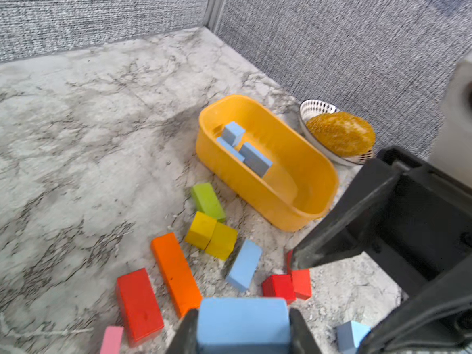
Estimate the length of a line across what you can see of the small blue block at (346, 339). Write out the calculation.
True size ≈ 4.0 cm
Edges: (340, 351), (357, 322)
Size in the image = √((357 - 340)² + (351 - 322)²) = 34 px
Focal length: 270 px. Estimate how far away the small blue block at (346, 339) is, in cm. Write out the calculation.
Depth = focal length × true size / size in the image = 270 × 4.0 / 34 = 31.8 cm
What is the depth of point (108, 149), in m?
0.382
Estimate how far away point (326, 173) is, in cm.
47.3
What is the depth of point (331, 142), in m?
0.577
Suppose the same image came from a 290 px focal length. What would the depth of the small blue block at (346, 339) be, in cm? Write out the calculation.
Depth = focal length × true size / size in the image = 290 × 4.0 / 34 = 34.1 cm
